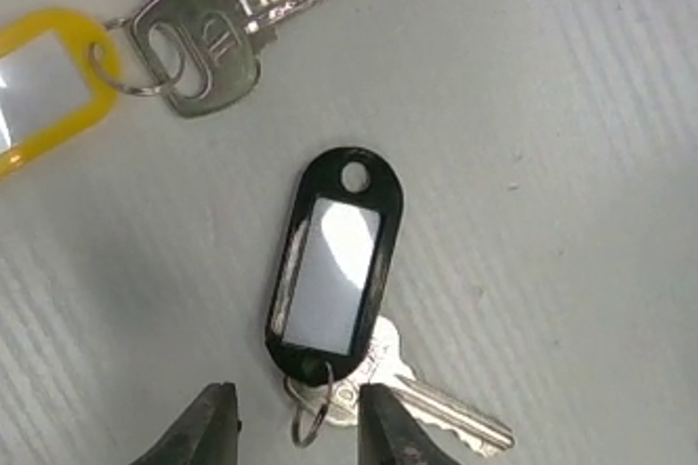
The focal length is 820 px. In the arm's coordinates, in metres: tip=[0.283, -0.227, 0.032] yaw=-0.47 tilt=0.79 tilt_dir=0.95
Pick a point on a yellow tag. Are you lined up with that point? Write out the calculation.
Yellow tag: pixel (22, 91)
Going straight down, the gripper lands at: (281, 381)
Error right in the image ≈ -0.049 m
Error up in the image ≈ 0.056 m
Image right, in the arm's axes = (cos(yaw), sin(yaw)) = (cos(-0.47), sin(-0.47)) = (0.892, -0.453)
Image up, in the arm's axes = (-sin(yaw), cos(yaw)) = (0.453, 0.892)
Move = error right * image right + error up * image up = -0.049 * (0.892, -0.453) + 0.056 * (0.453, 0.892) = (-0.018, 0.072) m
Target = tip + move = (0.283, -0.227) + (-0.018, 0.072) = (0.265, -0.155) m
Distance to move = sqrt((-0.018)^2 + 0.072^2) = 0.074 m
Lined up (within 0.02 m)? 0.074 >= 0.02, so no
